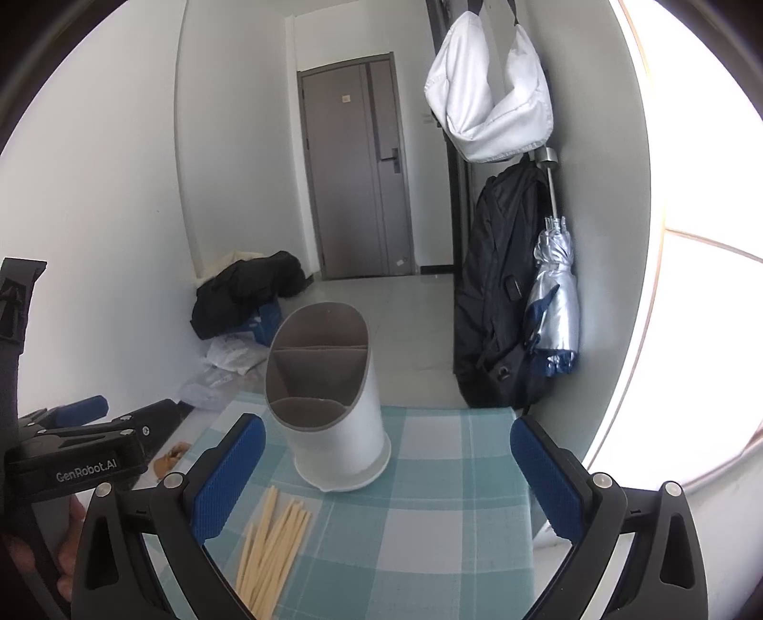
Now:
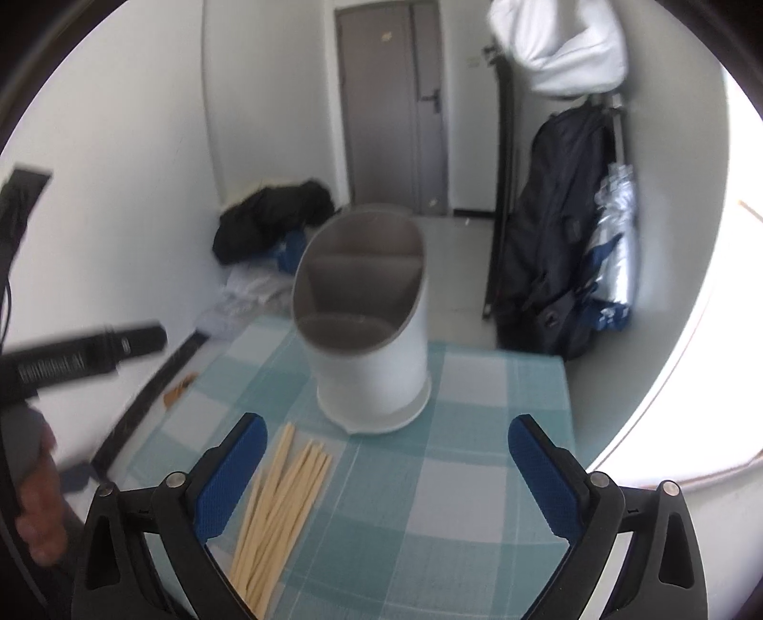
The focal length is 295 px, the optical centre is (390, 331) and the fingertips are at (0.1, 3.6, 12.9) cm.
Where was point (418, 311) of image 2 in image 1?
[367, 388]
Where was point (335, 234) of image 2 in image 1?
[297, 325]
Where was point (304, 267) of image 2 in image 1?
[273, 356]
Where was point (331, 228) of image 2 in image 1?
[294, 319]
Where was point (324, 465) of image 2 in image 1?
[304, 519]
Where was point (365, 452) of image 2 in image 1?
[339, 507]
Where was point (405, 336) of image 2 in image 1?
[361, 409]
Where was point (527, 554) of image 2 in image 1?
[486, 580]
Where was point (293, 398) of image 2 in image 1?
[274, 465]
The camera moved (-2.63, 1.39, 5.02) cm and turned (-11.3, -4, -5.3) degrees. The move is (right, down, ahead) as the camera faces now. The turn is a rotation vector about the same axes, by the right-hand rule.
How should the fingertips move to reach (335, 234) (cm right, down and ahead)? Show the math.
Match in image 1: (297, 325)
Lens distortion: too large to triangulate
Estimated depth ≈ 25.5 cm
Right of the camera ≈ -5.0 cm
Down from the camera ≈ -8.8 cm
From the fingertips = (right, down, depth) - fingertips = (-5.0, -8.8, 25.5) - (0.1, 3.6, 12.9) = (-5.1, -12.4, 12.6) cm
Between the fingers? no
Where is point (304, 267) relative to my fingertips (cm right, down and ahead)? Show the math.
Match in image 1: (273, 356)
Lens distortion: too large to triangulate
Estimated depth ≈ 24.6 cm
Right of the camera ≈ -7.5 cm
Down from the camera ≈ -5.5 cm
From the fingertips = (right, down, depth) - fingertips = (-7.5, -5.5, 24.6) - (0.1, 3.6, 12.9) = (-7.6, -9.1, 11.7) cm
Between the fingers? no
